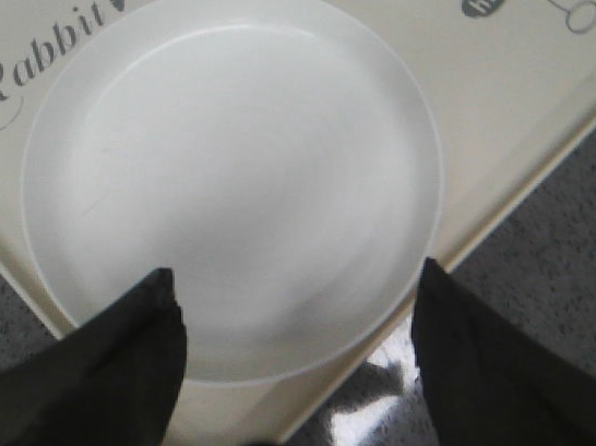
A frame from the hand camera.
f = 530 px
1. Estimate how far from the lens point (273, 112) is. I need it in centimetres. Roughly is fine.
26 cm or so.
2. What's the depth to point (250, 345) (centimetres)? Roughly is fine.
Approximately 24 cm.
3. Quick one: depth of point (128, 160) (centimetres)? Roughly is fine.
About 25 cm.
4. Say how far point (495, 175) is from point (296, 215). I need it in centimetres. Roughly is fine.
I get 10 cm.
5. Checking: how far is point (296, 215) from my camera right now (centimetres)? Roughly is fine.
About 25 cm.
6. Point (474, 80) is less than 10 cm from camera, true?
no
